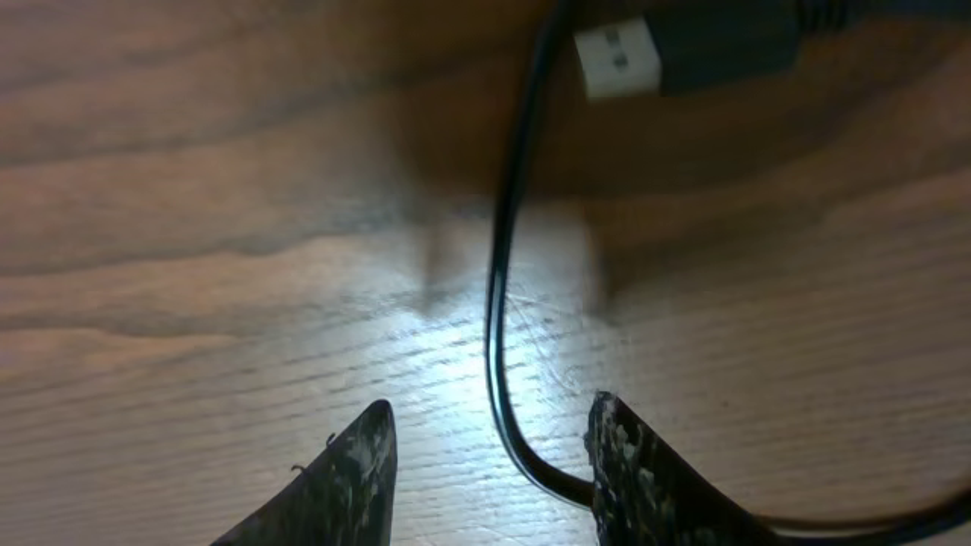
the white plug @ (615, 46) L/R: right
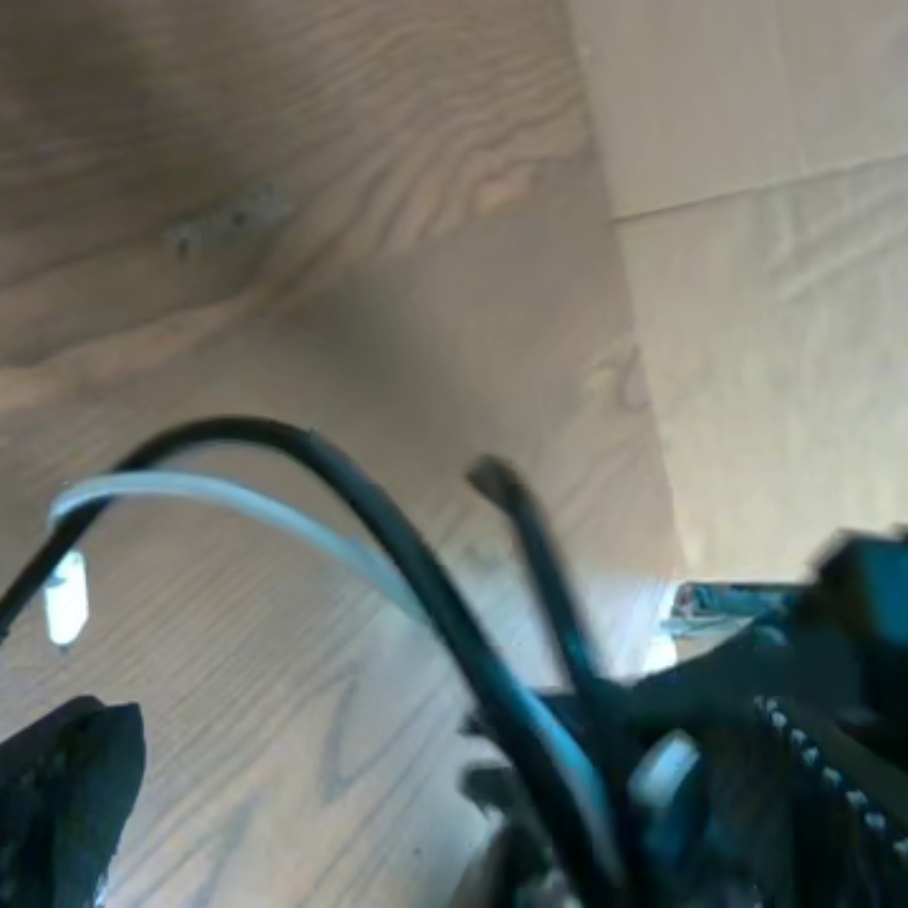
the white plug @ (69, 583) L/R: left
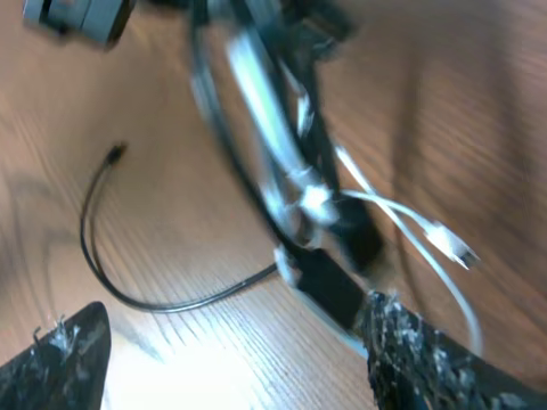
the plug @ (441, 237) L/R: right
